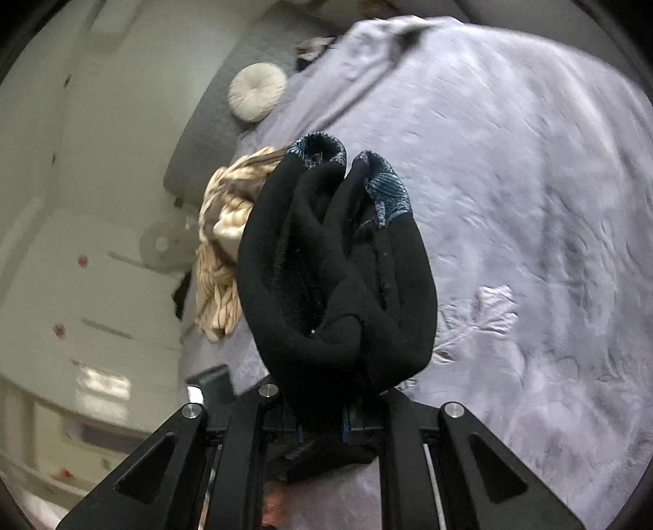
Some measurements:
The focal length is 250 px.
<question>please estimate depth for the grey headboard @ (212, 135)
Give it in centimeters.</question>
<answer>125.1 cm</answer>
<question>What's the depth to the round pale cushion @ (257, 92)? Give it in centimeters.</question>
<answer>102.0 cm</answer>
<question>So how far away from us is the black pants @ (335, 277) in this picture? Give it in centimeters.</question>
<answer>7.8 cm</answer>
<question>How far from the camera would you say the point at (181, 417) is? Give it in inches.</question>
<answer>2.4 in</answer>
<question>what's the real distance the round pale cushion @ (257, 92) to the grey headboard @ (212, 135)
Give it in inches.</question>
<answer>16.5 in</answer>
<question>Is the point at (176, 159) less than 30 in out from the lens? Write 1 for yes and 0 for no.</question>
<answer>0</answer>
